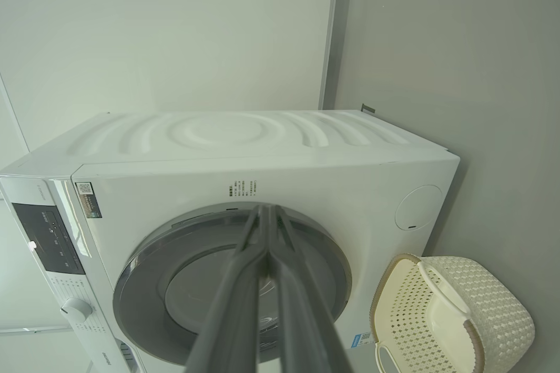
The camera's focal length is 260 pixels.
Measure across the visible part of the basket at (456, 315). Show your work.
Real size ≈ 26.4 cm
Edge pixels: (370, 315), (529, 315)
Size in the image = 529 − 370 = 159 px
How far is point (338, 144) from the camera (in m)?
0.496
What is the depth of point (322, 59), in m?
0.878
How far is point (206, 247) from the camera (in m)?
0.407
